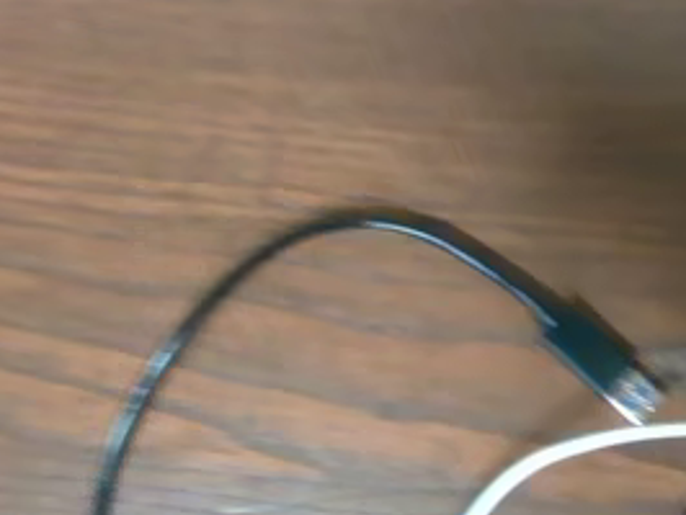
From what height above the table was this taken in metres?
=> 0.265
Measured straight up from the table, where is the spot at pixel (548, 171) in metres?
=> 0.000
